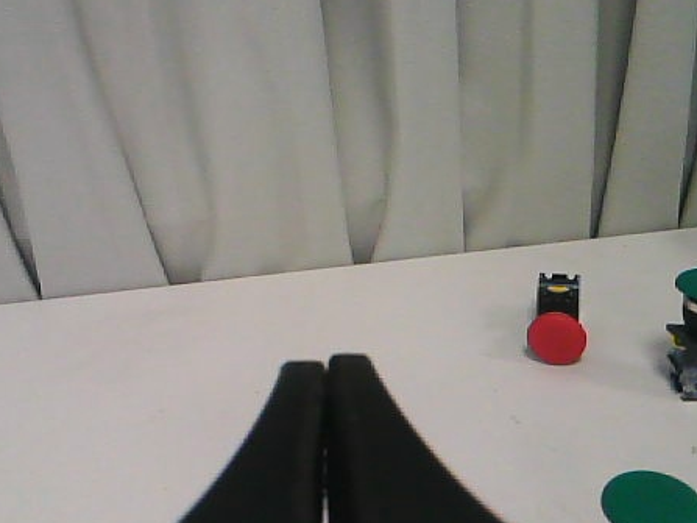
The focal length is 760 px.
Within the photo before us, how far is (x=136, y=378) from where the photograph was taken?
548mm

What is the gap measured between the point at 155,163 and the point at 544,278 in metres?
0.32

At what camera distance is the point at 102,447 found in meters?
0.48

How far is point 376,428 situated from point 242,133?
54.7cm

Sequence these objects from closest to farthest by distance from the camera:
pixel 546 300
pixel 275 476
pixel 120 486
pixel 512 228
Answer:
1. pixel 275 476
2. pixel 120 486
3. pixel 546 300
4. pixel 512 228

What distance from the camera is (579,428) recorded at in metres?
0.46

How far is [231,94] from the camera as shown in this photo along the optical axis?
0.60 meters

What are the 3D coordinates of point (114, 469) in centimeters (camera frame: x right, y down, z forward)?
(-13.8, 12.2, 46.0)

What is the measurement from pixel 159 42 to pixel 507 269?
0.34m

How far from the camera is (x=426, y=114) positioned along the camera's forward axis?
620mm

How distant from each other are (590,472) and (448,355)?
141 millimetres

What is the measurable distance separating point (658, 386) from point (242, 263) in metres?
0.35

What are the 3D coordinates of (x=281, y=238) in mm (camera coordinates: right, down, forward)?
(-59, -21, 669)

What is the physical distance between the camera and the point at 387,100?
2.039 ft

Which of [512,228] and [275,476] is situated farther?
[512,228]

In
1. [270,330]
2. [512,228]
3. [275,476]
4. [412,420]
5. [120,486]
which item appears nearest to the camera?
[275,476]

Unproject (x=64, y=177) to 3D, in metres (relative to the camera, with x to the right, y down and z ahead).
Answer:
(-0.229, -0.068, 0.615)

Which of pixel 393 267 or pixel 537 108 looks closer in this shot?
pixel 537 108

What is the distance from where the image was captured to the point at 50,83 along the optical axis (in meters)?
0.58

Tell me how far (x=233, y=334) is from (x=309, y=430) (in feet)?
1.67

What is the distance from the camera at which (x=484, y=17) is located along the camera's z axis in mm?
601

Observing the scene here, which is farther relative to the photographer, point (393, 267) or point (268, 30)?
point (393, 267)

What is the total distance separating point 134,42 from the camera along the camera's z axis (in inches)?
22.79
